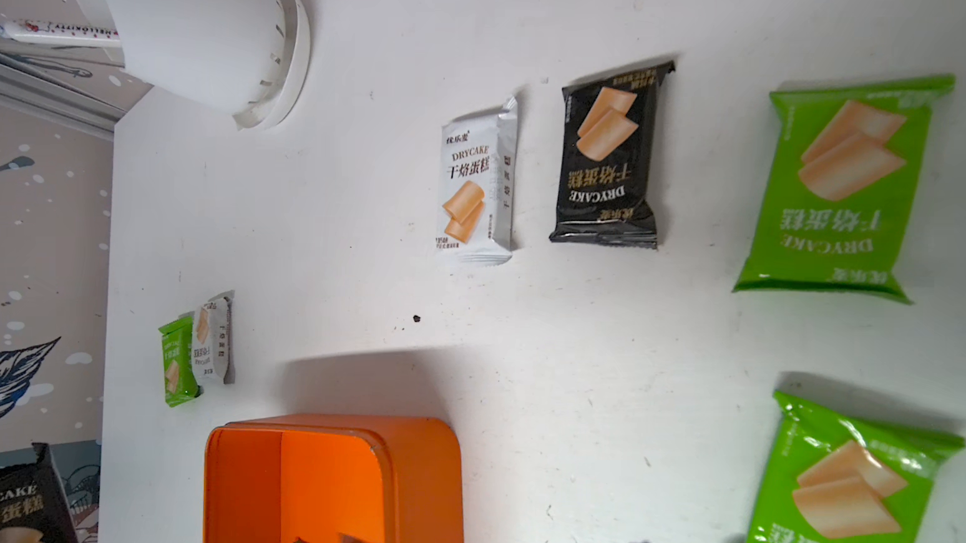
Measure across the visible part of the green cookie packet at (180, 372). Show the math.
Physical span: about 7.9 cm
Opposite edges: (175, 320), (183, 401)
Span in the image = sqrt((183 - 175)^2 + (401 - 320)^2) = 81 px
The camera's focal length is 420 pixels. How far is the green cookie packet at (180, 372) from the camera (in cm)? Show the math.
Depth = focal length * physical span / span in the image = 420 * 7.9 / 81 = 41.0 cm
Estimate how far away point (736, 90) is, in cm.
18.3
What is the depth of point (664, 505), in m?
0.190
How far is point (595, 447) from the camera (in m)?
0.208
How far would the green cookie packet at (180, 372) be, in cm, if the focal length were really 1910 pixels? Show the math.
Depth = focal length * physical span / span in the image = 1910 * 7.9 / 81 = 186.3 cm
